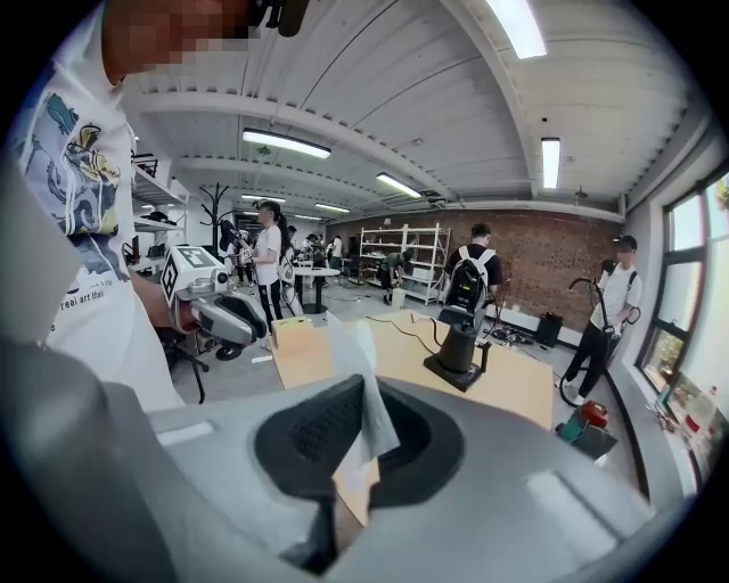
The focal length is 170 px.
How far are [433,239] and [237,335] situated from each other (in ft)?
15.820

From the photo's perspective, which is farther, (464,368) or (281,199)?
(281,199)

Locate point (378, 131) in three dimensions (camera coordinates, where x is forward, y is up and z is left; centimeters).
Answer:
(185.4, 216.6, -15.7)

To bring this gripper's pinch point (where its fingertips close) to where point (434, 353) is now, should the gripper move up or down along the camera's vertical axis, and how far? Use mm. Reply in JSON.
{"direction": "down", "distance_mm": 233}

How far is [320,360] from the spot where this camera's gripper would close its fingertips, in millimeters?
579

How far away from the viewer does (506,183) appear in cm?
242.4

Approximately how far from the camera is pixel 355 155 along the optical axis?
2.547 m

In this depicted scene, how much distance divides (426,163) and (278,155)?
269.9 centimetres

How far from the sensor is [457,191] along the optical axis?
11.358 feet

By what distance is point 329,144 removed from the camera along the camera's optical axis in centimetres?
221.5

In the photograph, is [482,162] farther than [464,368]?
Yes

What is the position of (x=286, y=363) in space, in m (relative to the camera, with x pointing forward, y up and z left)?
(0.562, -0.269, 0.293)

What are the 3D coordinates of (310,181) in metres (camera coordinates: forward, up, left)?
(3.458, 2.483, 1.304)

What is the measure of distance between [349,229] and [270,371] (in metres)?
5.454

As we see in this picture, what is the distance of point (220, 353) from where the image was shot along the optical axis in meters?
1.453

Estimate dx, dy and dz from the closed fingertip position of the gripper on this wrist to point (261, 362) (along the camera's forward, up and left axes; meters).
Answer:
(1.418, -0.697, 1.079)

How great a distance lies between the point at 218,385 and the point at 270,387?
0.487m

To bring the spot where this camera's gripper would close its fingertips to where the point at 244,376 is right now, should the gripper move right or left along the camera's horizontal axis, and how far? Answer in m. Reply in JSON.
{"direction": "left", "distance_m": 1.136}

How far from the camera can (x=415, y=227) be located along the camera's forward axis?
4690 millimetres

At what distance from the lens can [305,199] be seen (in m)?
4.981

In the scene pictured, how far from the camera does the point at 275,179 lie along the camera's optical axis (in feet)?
11.733

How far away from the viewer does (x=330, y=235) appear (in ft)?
20.788

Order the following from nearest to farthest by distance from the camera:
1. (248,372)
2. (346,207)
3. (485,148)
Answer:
(248,372) → (485,148) → (346,207)

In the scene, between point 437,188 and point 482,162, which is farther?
point 437,188

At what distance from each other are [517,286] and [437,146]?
3.065 m

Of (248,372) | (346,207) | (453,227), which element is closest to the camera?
(248,372)

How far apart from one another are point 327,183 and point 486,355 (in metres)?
4.437
